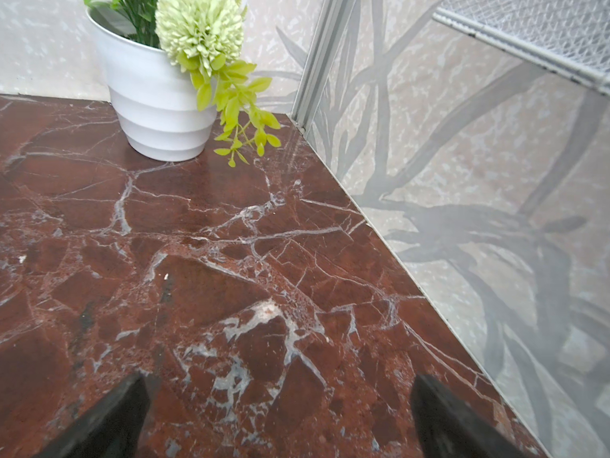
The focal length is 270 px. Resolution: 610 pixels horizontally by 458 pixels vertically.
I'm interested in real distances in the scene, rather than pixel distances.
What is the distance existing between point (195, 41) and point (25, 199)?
0.633ft

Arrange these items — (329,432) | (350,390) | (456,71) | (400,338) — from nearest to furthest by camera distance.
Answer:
(329,432), (350,390), (400,338), (456,71)

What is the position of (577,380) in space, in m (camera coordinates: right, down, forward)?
(0.241, 0.127, 0.268)

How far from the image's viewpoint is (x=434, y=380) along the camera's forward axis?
9.1 centimetres

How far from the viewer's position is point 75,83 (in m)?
0.335

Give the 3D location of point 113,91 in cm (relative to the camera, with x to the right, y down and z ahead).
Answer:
(-18.4, -12.3, 24.0)

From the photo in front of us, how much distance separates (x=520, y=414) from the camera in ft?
0.990

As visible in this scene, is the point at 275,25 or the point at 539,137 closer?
the point at 539,137

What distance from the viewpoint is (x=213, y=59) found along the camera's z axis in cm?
20.0

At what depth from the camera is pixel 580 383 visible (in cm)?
26.7

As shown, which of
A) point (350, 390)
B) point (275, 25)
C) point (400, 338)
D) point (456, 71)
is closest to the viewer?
point (350, 390)

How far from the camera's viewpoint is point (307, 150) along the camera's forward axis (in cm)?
42.7

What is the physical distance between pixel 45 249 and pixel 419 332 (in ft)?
1.075

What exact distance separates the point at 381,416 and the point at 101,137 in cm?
37.9

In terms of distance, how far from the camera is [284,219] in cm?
30.5

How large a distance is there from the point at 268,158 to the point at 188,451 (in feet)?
1.021

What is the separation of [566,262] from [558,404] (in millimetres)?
126

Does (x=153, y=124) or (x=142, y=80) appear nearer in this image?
(x=142, y=80)

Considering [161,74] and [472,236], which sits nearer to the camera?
[161,74]

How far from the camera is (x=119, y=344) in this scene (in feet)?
0.555

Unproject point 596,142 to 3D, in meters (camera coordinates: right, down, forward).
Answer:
(0.233, -0.065, 0.246)

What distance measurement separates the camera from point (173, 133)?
10.66 inches

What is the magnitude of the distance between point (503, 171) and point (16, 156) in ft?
1.580
